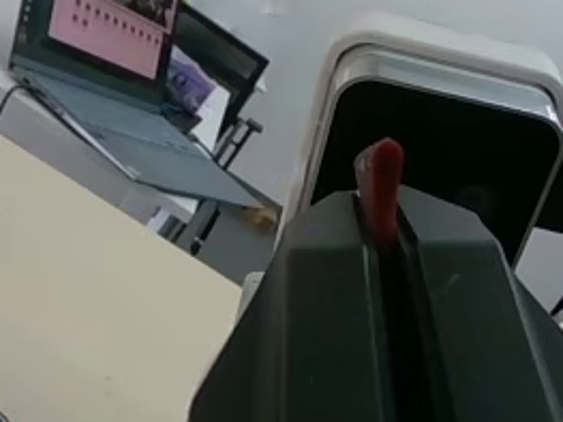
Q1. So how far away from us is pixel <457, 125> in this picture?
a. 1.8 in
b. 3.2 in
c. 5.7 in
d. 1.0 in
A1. c

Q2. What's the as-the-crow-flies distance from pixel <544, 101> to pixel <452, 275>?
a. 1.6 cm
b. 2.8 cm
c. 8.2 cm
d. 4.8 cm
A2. c

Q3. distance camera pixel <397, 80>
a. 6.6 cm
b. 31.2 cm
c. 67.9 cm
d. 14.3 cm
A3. d

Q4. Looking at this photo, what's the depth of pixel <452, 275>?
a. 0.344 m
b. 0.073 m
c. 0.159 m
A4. b

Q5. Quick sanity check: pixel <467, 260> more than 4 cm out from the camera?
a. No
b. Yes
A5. b

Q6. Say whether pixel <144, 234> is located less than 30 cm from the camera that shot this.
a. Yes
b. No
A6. b

